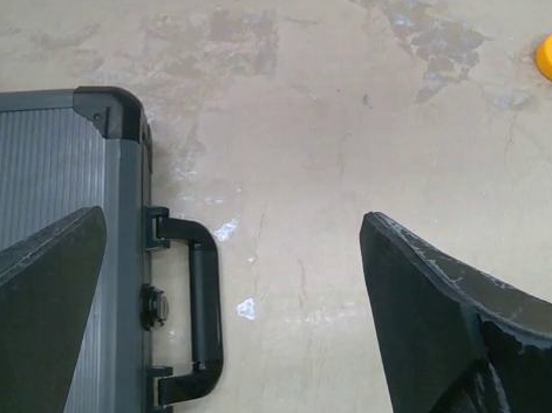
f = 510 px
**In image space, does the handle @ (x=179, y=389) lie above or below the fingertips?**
In the 2D image, the handle @ (x=179, y=389) is below the fingertips.

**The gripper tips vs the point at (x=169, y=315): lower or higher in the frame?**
In the frame, the gripper tips appear higher than the point at (x=169, y=315).

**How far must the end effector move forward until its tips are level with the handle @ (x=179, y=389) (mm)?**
31 mm more.

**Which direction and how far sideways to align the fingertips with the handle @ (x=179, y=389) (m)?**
Close to 0.051 m to the left.

